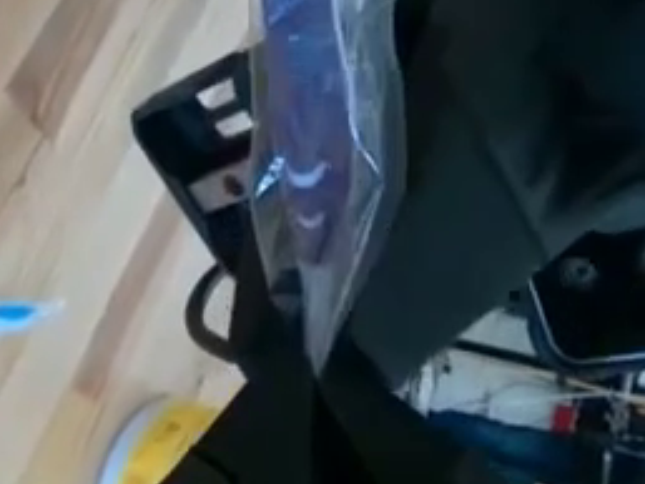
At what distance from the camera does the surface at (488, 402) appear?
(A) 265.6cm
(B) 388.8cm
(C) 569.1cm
B
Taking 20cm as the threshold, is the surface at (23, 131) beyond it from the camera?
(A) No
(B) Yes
B
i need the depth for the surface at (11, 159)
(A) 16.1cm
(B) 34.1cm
B
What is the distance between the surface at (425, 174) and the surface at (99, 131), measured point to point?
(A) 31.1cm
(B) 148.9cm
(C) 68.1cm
A
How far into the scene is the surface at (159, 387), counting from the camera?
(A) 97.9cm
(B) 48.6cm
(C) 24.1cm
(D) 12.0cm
B
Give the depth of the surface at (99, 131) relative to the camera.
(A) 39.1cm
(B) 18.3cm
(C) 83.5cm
A
